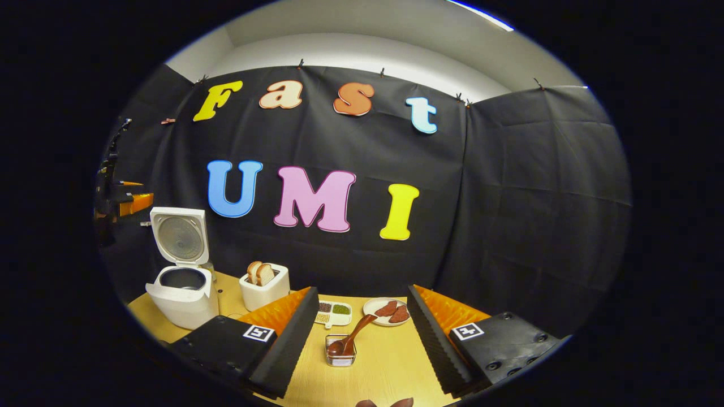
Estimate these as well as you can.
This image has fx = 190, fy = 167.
Which of the two, the toaster at <264, 291> or the wooden spoon at <353, 335>, is further from the camera?
=> toaster
Would you say the small plate at <390, 312> or pixel <363, 193> is farther from the camera?
=> pixel <363, 193>
I want to know how far the divided grain tray at <334, 312> is from the camera. (Unit: cm) Roughly is fine. Digits only.
=> 57
Depth-wise, pixel <252, 232> or pixel <447, 113>: which comes first?
=> pixel <252, 232>
More than 200 centimeters between the camera and pixel <445, 174>? True or false?
=> False
Guess how far pixel <475, 269> is from the lens. (Unit: cm) Roughly is fine. Digits only.
=> 74
what depth is pixel <363, 158> at
(Unit: cm) Roughly is fine. Digits only.
=> 83
Quick check: how far is the wooden spoon at <353, 335> from the toaster at <264, 291>? (Unit: cm) Roughly is fine. Digits only.
=> 32
